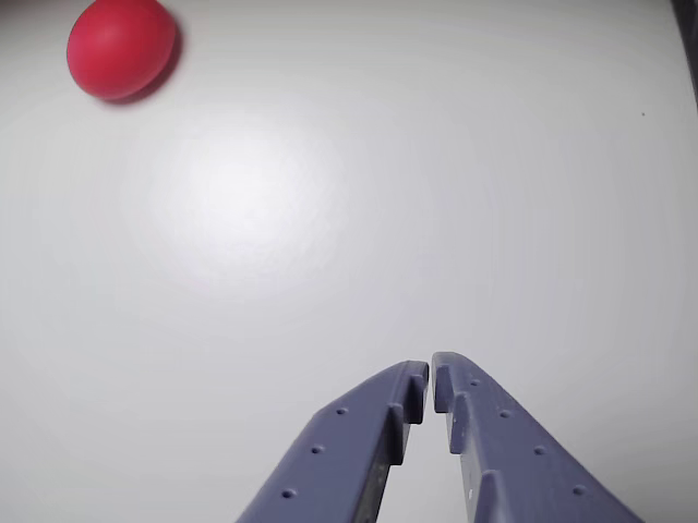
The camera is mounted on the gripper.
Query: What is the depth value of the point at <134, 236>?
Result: About 30.5 centimetres from the camera.
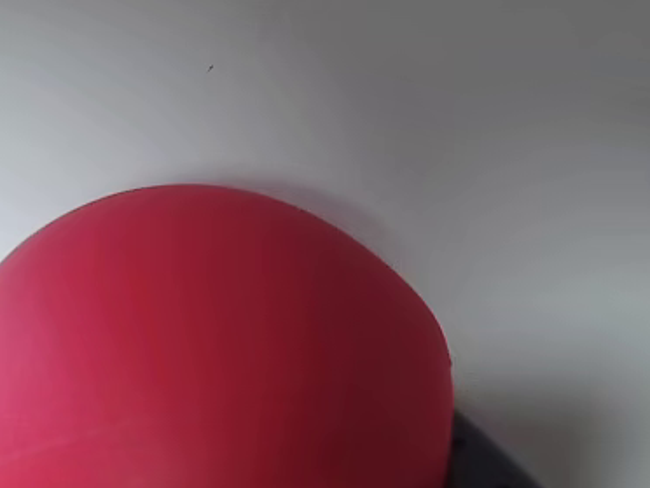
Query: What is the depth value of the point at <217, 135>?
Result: About 15.0 centimetres from the camera.
